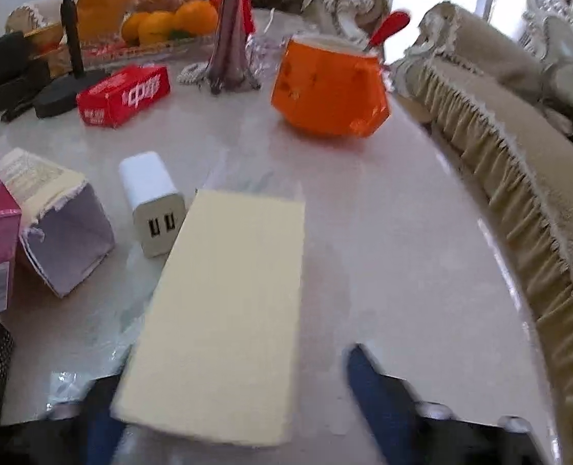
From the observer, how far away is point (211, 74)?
0.328 meters

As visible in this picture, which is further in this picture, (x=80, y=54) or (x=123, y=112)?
(x=80, y=54)

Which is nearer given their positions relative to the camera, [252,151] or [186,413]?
[186,413]

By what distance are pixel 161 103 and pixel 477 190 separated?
28.97 inches

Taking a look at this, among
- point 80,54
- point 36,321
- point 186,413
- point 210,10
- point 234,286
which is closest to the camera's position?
point 186,413

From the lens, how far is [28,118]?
11.12 inches

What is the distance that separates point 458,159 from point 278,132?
0.708 meters

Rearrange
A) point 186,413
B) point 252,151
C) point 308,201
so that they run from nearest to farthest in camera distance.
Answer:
1. point 186,413
2. point 308,201
3. point 252,151

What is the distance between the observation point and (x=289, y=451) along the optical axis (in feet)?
0.329

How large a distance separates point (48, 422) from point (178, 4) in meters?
0.724

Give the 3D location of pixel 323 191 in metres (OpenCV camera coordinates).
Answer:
(0.026, -0.029, 0.216)

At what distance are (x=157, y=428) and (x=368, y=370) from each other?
0.222 ft

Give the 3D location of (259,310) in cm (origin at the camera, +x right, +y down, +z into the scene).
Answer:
(-0.8, 2.3, 9.1)

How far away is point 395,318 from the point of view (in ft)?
0.495

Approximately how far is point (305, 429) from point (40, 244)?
14.0cm

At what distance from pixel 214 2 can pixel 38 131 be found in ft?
1.289

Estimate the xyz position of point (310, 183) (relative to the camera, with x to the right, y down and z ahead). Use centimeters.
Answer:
(1.7, -3.4, 22.0)

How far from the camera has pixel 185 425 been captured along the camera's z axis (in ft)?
0.209

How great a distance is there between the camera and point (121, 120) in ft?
0.855

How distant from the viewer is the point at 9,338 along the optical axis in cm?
10.0

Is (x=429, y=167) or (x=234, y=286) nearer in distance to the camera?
(x=234, y=286)

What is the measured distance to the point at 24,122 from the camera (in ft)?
0.899

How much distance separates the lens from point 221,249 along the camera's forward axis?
105 mm
